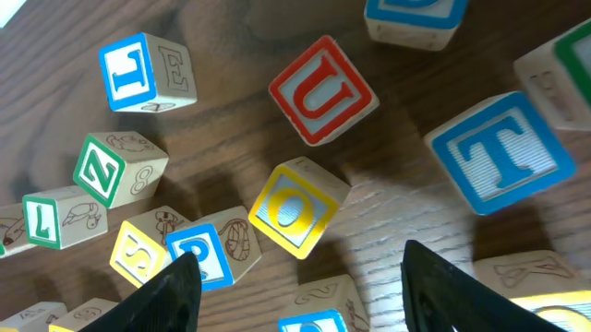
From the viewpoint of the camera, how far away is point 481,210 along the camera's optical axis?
0.097 metres

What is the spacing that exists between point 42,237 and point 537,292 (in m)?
0.238

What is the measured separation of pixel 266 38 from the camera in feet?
0.477

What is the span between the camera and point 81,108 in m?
0.191

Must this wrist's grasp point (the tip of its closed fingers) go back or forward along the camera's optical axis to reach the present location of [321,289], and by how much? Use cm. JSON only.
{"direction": "forward", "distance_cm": 4.6}

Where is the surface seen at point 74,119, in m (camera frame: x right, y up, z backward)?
(-0.143, 0.030, -0.195)

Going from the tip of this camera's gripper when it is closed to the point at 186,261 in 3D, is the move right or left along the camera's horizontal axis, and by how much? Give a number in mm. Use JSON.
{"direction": "left", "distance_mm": 31}

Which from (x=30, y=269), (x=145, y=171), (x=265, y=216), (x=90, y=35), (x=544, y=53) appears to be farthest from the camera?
(x=30, y=269)

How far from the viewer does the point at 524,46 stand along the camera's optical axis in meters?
0.113

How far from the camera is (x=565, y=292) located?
0.092 meters

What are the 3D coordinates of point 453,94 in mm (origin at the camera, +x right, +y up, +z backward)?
(66, 29, -122)

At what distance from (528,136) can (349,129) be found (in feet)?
0.218

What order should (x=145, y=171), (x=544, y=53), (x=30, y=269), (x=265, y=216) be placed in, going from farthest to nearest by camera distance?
(x=30, y=269) > (x=145, y=171) > (x=265, y=216) > (x=544, y=53)

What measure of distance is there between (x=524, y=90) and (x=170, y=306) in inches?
5.58

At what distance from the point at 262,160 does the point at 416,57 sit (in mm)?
85

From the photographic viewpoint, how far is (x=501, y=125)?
0.092m

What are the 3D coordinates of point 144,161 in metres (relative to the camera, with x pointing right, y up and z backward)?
(-0.077, 0.001, -0.156)

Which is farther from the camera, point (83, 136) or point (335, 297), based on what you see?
point (83, 136)

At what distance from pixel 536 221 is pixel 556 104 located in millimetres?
48

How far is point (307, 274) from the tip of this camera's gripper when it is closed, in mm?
63

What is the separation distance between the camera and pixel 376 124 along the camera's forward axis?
13.3 cm

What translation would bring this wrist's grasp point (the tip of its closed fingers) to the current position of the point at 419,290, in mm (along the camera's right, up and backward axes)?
(36, 0, 11)

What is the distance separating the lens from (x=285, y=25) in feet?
0.464

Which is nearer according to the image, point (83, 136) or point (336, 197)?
point (336, 197)

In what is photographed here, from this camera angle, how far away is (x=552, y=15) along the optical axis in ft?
0.357

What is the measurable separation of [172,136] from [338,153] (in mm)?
96

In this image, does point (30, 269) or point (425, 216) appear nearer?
point (425, 216)
